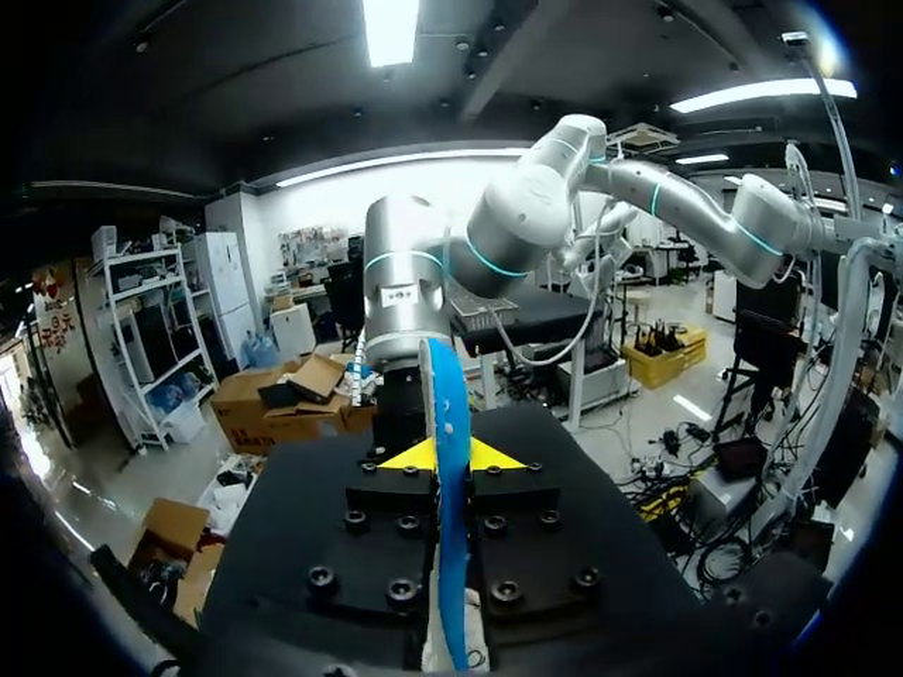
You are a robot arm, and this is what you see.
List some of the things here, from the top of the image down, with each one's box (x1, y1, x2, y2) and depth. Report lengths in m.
1. white refrigerator: [193, 233, 255, 370], 2.891 m
2. black office chair: [677, 247, 701, 282], 5.038 m
3. black office chair: [325, 258, 365, 351], 3.207 m
4. cardboard box: [271, 295, 293, 312], 3.660 m
5. white cabinet: [271, 305, 316, 361], 3.459 m
6. yellow plastic crate: [622, 326, 707, 389], 1.811 m
7. cardboard box: [288, 354, 346, 405], 1.358 m
8. cardboard box: [212, 358, 349, 456], 1.340 m
9. cardboard box: [341, 406, 377, 434], 1.267 m

